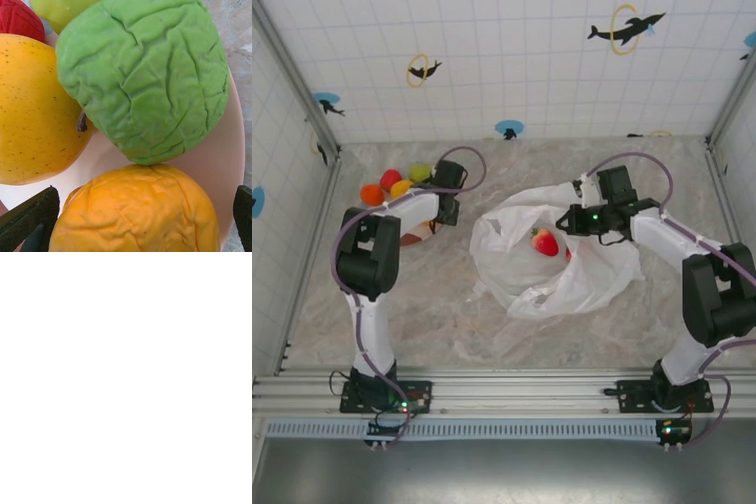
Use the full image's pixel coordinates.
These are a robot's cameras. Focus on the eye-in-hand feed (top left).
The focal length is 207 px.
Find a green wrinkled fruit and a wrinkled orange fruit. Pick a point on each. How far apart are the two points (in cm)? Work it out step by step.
Green wrinkled fruit: pixel (144, 73), depth ≈ 5.9 cm
Wrinkled orange fruit: pixel (140, 210), depth ≈ 6.4 cm
Offset in the image plane ≈ 4.1 cm
Depth offset = 6.4 - 5.9 = 0.5 cm
Total distance = sqrt(offset in the image plane^2 + depth offset^2) = sqrt(4.1^2 + 0.5^2) = 4.1 cm
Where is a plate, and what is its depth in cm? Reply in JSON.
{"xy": [223, 158], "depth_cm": 10.5}
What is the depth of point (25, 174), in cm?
9.5
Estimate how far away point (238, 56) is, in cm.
11.2
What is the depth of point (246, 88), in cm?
11.0
